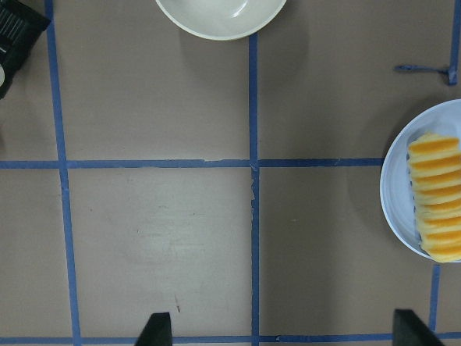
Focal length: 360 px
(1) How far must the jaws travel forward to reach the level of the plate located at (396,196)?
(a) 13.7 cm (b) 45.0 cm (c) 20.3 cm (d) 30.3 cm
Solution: d
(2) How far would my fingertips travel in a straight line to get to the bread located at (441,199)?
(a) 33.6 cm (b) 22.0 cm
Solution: a
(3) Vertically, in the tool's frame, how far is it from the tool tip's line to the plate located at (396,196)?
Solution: 1.4 cm up
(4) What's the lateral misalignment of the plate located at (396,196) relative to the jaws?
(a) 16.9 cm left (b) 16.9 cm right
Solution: b
